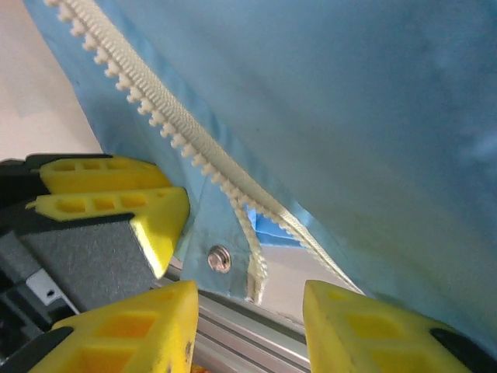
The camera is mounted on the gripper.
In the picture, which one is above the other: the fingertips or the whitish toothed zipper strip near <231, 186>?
the whitish toothed zipper strip near <231, 186>

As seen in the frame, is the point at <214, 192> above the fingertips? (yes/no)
yes

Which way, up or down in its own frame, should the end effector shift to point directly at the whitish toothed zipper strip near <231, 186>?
up

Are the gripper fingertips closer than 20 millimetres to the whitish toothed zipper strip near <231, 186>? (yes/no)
no

